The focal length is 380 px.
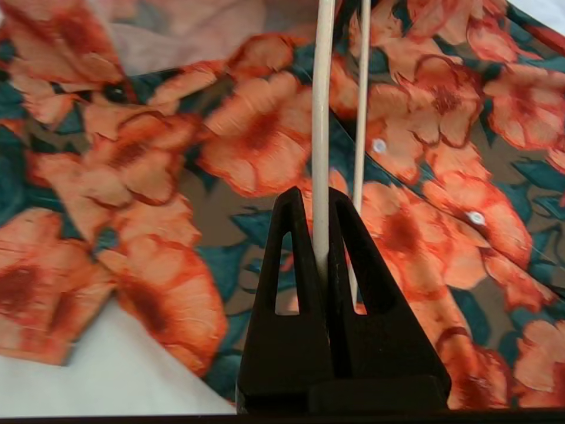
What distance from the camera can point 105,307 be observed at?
10.88 inches

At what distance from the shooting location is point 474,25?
43.2cm

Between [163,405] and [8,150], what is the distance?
0.244m

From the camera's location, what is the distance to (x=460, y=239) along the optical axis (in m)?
0.327

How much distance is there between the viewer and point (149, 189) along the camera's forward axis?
312mm

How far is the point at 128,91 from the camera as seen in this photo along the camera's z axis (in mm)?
347

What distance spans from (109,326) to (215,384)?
0.088 m

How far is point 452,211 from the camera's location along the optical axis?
13.30 inches

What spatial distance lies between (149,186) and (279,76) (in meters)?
0.161

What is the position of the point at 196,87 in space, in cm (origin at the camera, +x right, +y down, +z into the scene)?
(-8.1, -11.7, 35.7)

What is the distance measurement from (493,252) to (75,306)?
0.338m

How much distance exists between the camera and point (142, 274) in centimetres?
28.2

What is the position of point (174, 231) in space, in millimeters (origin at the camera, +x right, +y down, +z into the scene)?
(-86, 16, 300)

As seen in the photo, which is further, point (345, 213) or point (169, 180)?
point (169, 180)

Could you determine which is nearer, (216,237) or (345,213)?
(345,213)

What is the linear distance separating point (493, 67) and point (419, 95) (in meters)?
0.098

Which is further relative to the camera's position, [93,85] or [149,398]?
[93,85]

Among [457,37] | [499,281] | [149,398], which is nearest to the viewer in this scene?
[149,398]

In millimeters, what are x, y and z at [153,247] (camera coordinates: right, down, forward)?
(-100, 28, 293)

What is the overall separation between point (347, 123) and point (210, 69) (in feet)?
0.464

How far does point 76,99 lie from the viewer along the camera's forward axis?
340mm

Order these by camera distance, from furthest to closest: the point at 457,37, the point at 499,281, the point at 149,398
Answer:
the point at 457,37 → the point at 499,281 → the point at 149,398

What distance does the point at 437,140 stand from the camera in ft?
1.215
